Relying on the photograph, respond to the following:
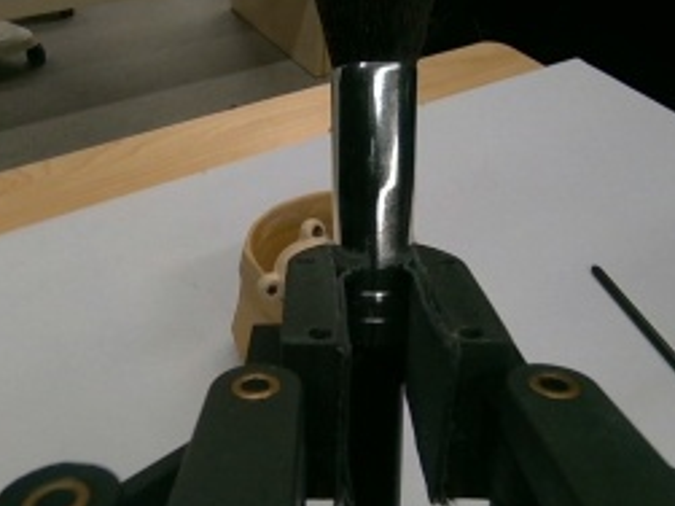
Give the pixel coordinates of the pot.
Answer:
(278, 262)

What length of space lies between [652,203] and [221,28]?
6.045 ft

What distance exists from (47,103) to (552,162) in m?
1.528

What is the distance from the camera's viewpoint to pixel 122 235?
0.359 meters

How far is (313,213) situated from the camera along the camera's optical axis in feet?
0.936

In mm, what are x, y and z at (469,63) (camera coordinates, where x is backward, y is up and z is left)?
(-610, 195, -135)

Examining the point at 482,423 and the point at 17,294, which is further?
the point at 17,294

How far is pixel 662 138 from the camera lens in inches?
19.35

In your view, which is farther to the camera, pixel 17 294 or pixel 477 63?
pixel 477 63

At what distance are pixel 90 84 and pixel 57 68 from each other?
0.147 meters

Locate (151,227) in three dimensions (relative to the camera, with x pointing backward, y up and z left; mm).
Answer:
(-367, 16, 118)

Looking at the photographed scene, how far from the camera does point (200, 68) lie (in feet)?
5.875

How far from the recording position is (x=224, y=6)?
83.96 inches

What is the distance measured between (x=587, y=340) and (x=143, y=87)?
1610 mm

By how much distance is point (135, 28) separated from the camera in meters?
1.955

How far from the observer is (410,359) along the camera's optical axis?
86 millimetres

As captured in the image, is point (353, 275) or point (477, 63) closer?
point (353, 275)

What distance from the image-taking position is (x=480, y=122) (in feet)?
1.604
